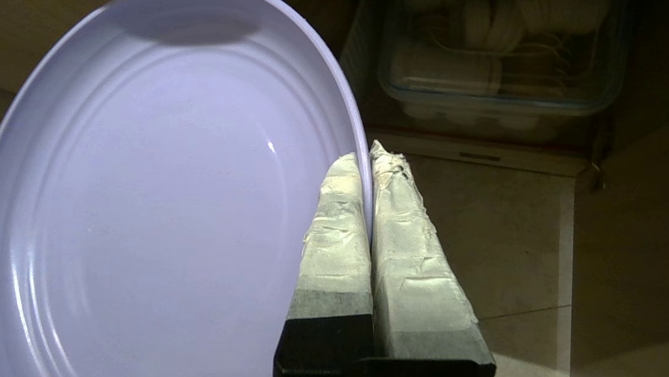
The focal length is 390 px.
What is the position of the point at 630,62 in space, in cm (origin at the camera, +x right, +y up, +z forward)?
(36.9, 15.7, 47.4)

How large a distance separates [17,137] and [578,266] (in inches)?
28.26

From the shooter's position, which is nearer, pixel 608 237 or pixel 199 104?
pixel 199 104

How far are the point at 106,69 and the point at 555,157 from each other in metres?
0.656

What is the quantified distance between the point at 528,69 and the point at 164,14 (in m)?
0.483

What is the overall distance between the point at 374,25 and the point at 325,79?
0.549 metres

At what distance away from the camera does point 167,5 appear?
0.543ft

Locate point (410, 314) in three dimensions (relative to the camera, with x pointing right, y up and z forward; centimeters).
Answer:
(1.5, -2.5, 7.7)

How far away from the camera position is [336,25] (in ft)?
1.923

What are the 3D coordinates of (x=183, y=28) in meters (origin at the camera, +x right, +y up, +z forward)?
(-0.068, 0.072, 0.172)

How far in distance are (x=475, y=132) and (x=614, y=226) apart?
0.259 meters

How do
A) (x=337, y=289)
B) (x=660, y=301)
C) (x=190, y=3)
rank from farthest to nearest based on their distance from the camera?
(x=660, y=301), (x=190, y=3), (x=337, y=289)

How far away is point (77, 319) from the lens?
7.04 inches

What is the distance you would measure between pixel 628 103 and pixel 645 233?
0.169 metres

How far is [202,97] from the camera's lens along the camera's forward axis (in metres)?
0.177

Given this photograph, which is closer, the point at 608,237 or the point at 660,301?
the point at 660,301

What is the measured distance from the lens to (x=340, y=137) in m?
0.139

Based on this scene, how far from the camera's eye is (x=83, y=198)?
0.623 ft

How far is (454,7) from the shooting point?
55.0cm

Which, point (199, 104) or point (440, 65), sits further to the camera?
point (440, 65)

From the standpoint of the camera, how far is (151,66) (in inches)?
7.17

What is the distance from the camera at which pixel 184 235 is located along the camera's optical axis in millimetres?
176

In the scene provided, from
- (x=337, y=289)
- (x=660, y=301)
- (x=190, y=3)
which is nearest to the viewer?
(x=337, y=289)
